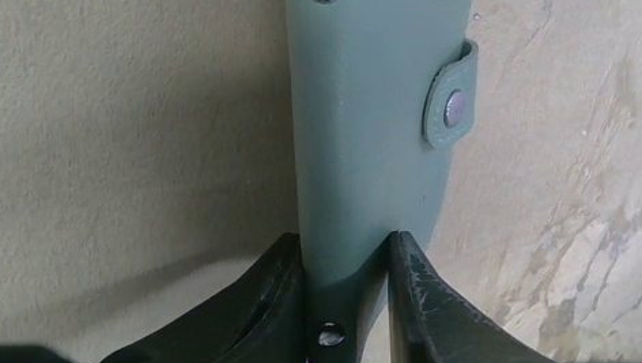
Give the depth of the point at (105, 99) relative to the camera. Give it in mm. A rough figure will do. Digits only.
130
Judging by depth only, is the point at (200, 244) nearer to the viewer than the point at (65, 22)?
No.
Could you work out the distance between the point at (406, 229) and the point at (605, 210)? Give it in mm. A rough figure will do. Digits only.
150
Need the farther of the point at (170, 99) and the point at (605, 210) from the camera.
point at (605, 210)
The point at (65, 22) from the point at (105, 99), distance? Give it in mm. A rough figure will do. Digits only.
18
